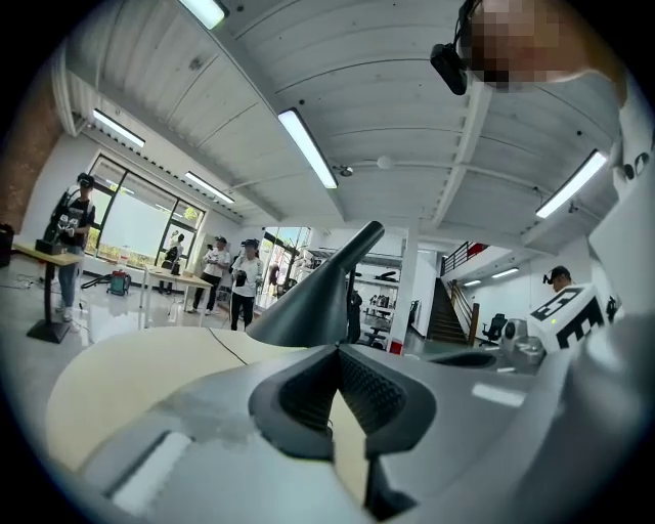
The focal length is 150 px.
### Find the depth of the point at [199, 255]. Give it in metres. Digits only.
2.83

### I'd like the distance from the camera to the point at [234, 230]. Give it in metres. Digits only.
3.67

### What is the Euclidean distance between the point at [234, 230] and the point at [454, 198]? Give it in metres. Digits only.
4.68

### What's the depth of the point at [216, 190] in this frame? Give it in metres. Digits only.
2.13

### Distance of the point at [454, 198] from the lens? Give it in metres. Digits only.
1.65

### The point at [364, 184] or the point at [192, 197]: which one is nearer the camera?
point at [364, 184]

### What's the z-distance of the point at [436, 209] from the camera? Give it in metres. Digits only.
2.02

